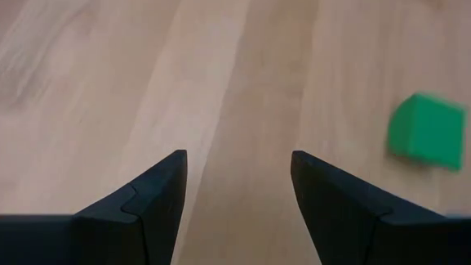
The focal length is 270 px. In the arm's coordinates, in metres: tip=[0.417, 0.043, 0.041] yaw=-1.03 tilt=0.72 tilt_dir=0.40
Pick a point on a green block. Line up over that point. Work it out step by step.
Green block: at (427, 131)
Going straight down, the gripper lands at: (225, 180)
Error right in the picture ≈ 0.110 m
Error up in the picture ≈ 0.025 m
Picture right, in the arm's axes = (cos(yaw), sin(yaw)) = (cos(-1.03), sin(-1.03)) = (0.515, -0.857)
Picture up, in the arm's axes = (-sin(yaw), cos(yaw)) = (0.857, 0.515)
Move = error right × picture right + error up × picture up = 0.110 × (0.515, -0.857) + 0.025 × (0.857, 0.515) = (0.078, -0.081) m
Target = tip + move = (0.417, 0.043) + (0.078, -0.081) = (0.495, -0.038) m
Distance to move = √(0.078² + (-0.081)²) = 0.112 m
Already lined up (within 0.02 m)? 0.112 ≥ 0.02, so no
